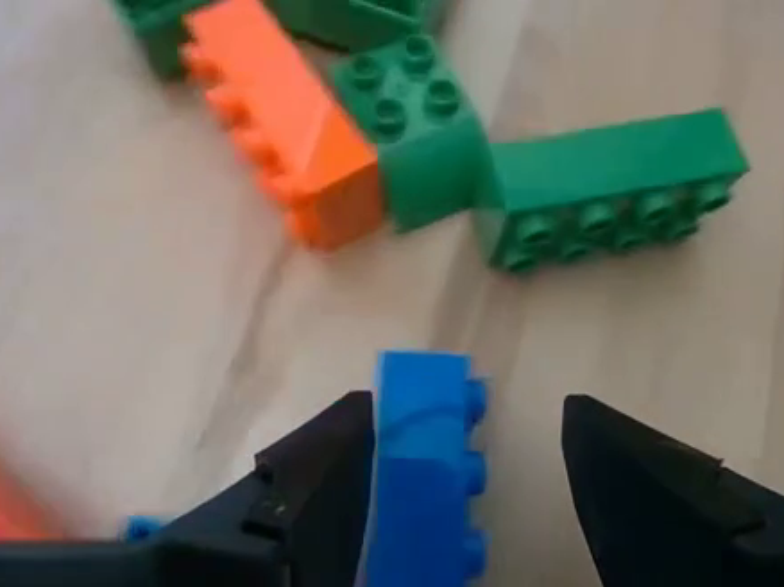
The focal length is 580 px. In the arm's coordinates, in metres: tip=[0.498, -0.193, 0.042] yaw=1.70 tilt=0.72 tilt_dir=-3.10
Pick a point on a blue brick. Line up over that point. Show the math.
Blue brick: pixel (425, 493)
Going straight down, the gripper lands at: (455, 439)
Offset right in the image ~ -0.007 m
Offset up in the image ~ -0.011 m
Image right, in the arm's axes = (cos(yaw), sin(yaw)) = (cos(1.70), sin(1.70)) = (-0.129, 0.992)
Image up, in the arm's axes = (-sin(yaw), cos(yaw)) = (-0.992, -0.129)
Move = offset right * image right + offset up * image up = -0.007 * (-0.129, 0.992) + (-0.011) * (-0.992, -0.129) = (0.012, -0.006) m
Target = tip + move = (0.498, -0.193) + (0.012, -0.006) = (0.510, -0.199) m
Length of the move = sqrt(0.012**2 + (-0.006)**2) = 0.013 m
Lined up before moving (within 0.02 m)? 0.013 < 0.02, so yes
